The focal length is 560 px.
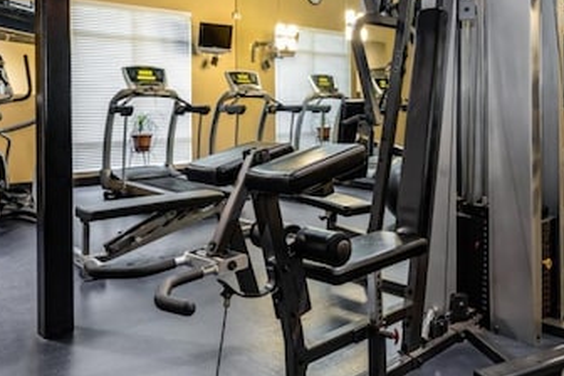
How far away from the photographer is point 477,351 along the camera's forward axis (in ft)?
7.92

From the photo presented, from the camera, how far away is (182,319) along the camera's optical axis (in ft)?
10.00

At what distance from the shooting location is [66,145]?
2.90 metres

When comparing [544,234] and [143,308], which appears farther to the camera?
[143,308]

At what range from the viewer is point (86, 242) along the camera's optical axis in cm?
375

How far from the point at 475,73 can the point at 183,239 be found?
324 cm

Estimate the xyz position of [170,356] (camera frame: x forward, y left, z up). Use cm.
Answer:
(260, 47, -74)

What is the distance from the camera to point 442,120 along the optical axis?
2.44 metres

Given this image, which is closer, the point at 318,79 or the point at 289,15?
the point at 318,79

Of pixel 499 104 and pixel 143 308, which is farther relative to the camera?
pixel 143 308

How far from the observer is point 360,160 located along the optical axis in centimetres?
174

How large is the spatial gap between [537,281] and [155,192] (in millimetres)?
3575

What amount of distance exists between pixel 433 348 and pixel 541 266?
25.6 inches

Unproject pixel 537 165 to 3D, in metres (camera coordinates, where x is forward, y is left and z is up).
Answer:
(2.40, -1.17, 0.10)

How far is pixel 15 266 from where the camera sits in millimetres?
4302

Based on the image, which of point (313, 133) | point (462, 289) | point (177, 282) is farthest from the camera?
point (313, 133)

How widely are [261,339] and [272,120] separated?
21.7 feet

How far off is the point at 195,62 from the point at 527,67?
7.30 m

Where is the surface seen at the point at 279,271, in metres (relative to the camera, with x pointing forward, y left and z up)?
(1.73, 0.00, -0.25)

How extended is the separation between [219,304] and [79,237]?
244cm

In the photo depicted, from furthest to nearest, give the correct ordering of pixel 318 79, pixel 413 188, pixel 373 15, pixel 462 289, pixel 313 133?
pixel 313 133 > pixel 318 79 > pixel 373 15 > pixel 462 289 > pixel 413 188

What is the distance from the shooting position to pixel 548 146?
2619mm

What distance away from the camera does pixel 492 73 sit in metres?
2.50
